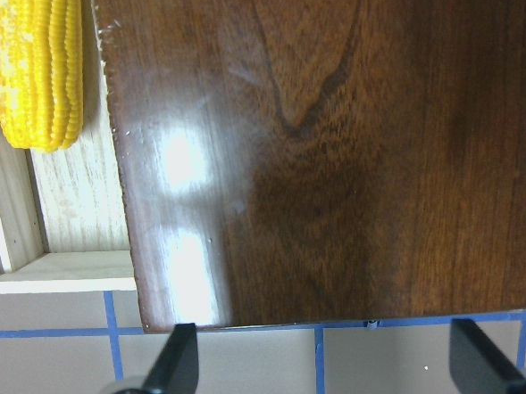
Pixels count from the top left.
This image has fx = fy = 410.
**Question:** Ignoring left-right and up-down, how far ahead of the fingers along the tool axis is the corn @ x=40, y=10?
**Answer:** approx. 112 mm

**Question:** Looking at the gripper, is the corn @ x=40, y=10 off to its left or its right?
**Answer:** left

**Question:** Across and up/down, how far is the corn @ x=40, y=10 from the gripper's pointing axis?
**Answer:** left: 167 mm, up: 152 mm

